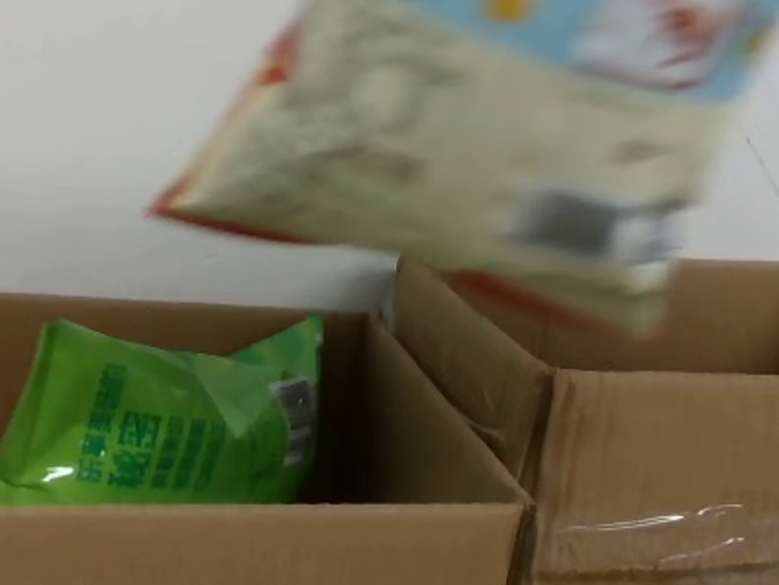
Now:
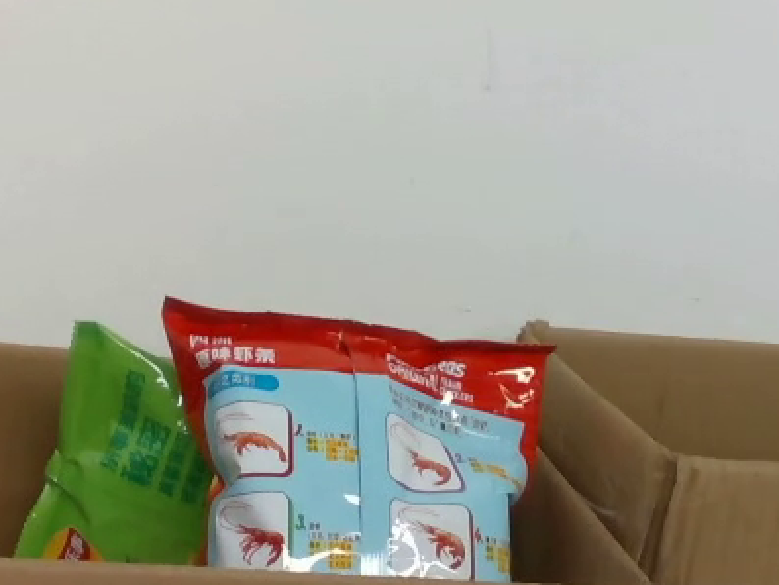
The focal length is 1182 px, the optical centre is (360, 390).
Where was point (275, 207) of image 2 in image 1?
[142, 132]
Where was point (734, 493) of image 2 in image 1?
[611, 404]
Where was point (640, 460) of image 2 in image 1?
[518, 376]
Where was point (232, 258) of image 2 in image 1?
[99, 187]
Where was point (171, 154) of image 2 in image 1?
[27, 78]
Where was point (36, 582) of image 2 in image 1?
out of view
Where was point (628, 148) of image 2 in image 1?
hidden
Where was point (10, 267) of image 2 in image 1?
out of view
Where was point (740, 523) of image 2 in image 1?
[617, 433]
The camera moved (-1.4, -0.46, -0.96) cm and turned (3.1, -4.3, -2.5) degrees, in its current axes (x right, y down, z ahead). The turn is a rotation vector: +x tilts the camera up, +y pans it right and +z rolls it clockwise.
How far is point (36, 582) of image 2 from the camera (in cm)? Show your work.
Match in image 1: out of view, so can't triangulate
Estimated depth ≈ 36.2 cm
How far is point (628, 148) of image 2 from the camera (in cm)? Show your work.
Match in image 1: hidden, so can't triangulate
Estimated depth ≈ 60.5 cm
